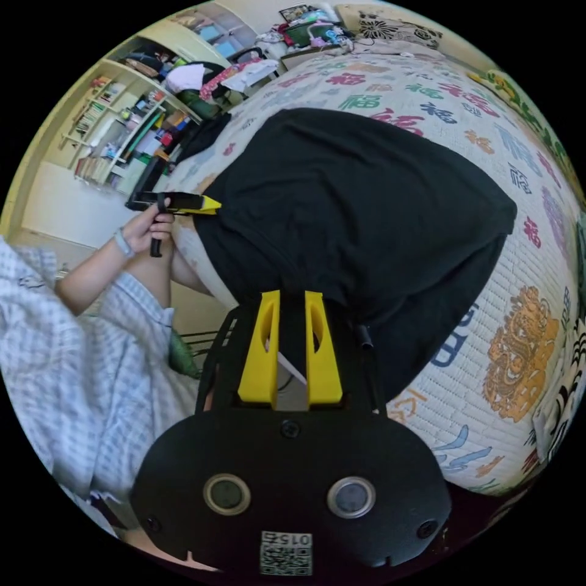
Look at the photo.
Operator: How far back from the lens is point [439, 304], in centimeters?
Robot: 13.3
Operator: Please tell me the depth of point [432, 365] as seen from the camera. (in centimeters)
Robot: 13.2
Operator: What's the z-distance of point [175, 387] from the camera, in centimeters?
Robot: 21.9
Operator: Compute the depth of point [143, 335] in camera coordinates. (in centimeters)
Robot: 24.9
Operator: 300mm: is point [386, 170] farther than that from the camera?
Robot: Nope.
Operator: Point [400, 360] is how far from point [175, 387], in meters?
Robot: 0.324
